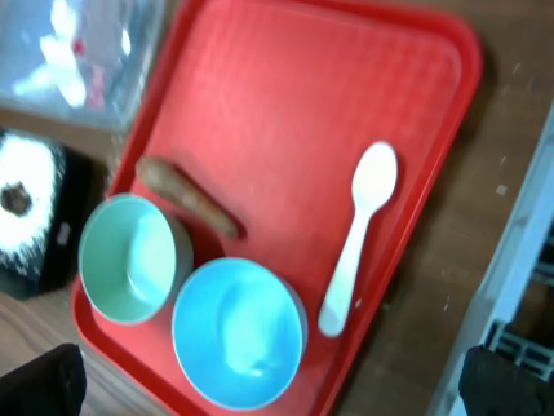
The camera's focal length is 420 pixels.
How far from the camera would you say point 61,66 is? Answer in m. 0.467
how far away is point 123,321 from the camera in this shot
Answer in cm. 38.7
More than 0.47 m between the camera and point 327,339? No
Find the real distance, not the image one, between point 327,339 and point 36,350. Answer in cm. 36.6
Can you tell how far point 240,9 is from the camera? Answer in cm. 41.0
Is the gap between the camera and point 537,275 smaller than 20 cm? No
